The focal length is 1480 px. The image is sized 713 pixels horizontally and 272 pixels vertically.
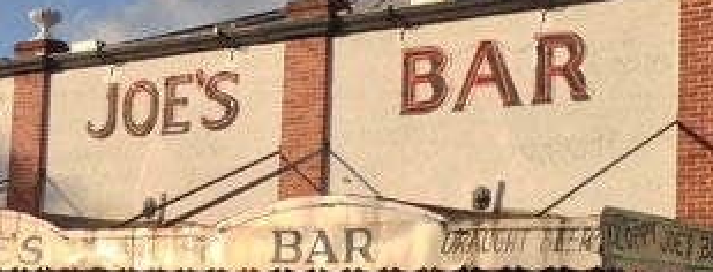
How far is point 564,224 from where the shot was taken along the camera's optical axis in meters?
10.9

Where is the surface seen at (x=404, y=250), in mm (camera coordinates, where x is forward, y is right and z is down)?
(11608, 377, 894)

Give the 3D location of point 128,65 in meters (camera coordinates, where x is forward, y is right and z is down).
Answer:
(17.05, -2.64, -0.82)

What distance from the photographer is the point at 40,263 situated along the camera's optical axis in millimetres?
14017

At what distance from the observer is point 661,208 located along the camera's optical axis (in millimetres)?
13009

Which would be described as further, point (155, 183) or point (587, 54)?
point (155, 183)

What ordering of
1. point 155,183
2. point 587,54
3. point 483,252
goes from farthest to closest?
1. point 155,183
2. point 587,54
3. point 483,252

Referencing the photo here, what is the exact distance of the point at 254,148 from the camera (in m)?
15.8

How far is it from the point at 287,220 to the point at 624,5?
372cm

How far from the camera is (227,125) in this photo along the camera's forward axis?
1599 cm

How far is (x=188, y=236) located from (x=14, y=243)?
2196 mm

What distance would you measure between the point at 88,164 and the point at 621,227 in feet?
26.4

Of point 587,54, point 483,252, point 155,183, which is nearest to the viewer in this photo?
point 483,252

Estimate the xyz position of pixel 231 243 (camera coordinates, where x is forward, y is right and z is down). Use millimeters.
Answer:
(12685, -1072, 923)

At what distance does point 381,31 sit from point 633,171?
320 centimetres

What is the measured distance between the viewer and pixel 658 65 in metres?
13.3

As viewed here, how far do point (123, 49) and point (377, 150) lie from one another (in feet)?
12.1

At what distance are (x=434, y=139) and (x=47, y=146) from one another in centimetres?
546

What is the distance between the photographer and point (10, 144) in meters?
18.0

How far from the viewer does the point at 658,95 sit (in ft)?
43.3

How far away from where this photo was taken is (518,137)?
14.0m

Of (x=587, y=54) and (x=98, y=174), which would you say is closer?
(x=587, y=54)
